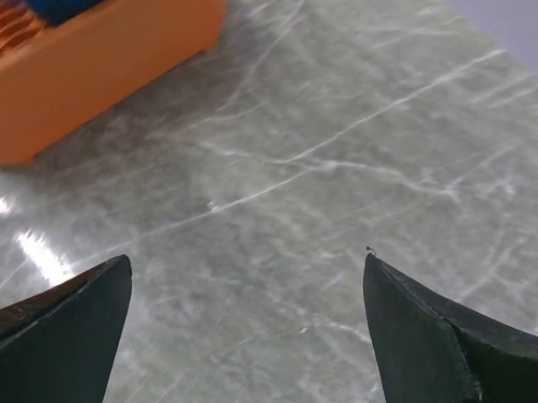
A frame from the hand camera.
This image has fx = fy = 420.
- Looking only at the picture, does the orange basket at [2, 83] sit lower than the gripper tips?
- No.
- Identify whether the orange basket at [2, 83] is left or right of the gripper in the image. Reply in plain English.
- Left, no doubt.
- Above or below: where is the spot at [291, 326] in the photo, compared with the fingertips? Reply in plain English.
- In the photo, the spot at [291, 326] is below the fingertips.
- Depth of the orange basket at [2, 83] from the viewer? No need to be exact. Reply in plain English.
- Depth: 0.34 meters.
